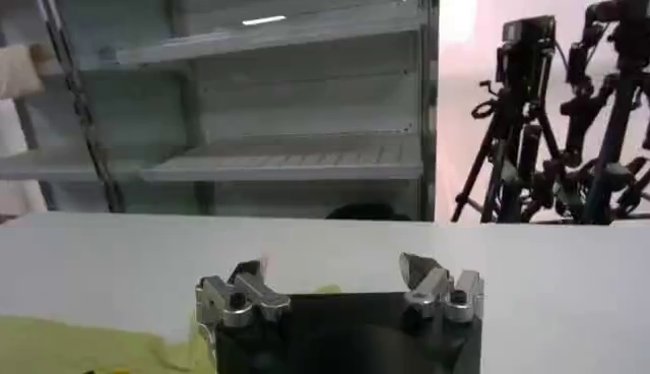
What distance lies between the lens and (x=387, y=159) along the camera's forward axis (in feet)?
3.168

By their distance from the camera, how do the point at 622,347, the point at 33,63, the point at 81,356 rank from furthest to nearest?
1. the point at 33,63
2. the point at 81,356
3. the point at 622,347

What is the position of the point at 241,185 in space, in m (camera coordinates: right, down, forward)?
(-0.371, -0.034, 1.421)

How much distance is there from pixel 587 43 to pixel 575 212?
45.4 cm

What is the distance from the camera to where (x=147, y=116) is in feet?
3.795

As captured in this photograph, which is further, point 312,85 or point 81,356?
point 312,85

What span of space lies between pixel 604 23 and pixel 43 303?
46.97 inches

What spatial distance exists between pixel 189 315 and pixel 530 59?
0.938 meters

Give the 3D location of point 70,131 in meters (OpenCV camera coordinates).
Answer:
(-1.220, -0.292, 1.569)

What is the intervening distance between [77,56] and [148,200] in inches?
18.65

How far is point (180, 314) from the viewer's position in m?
0.331

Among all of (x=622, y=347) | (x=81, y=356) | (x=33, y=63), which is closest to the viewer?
(x=622, y=347)

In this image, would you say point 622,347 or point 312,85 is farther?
point 312,85

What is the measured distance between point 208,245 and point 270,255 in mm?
102

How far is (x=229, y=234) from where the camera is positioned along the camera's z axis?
0.485m

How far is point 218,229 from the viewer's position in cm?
50.3

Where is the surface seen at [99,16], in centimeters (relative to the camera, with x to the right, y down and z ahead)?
(-67.4, -51.6, 97.4)

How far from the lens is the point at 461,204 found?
124.6 cm

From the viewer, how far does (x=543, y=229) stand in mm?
415

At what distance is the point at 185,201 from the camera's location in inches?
53.32

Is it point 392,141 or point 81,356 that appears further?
point 392,141

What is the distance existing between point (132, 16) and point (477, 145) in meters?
1.249

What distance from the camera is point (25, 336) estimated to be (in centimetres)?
32.0
